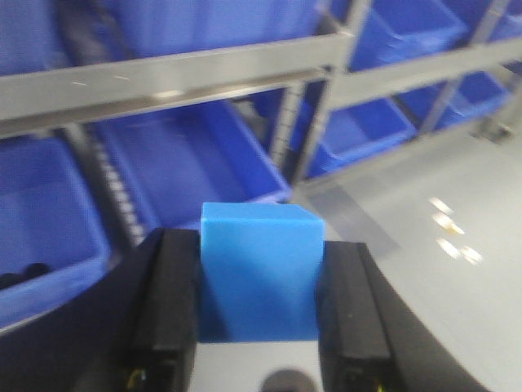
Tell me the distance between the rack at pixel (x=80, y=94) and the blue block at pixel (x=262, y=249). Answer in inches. 21.8 in.
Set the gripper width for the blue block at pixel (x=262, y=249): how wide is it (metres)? 0.031 m.
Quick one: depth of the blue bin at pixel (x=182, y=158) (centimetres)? 115.5 cm.
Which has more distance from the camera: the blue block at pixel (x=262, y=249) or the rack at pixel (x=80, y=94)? The rack.
